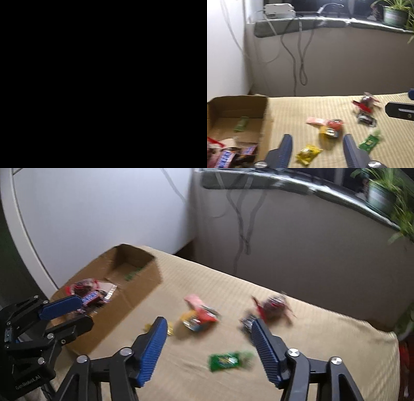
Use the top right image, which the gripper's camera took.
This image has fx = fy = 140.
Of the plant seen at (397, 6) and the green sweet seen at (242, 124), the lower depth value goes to the green sweet.
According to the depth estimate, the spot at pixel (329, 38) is 0.62 meters from the camera.
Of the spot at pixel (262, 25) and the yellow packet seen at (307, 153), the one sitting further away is the spot at pixel (262, 25).
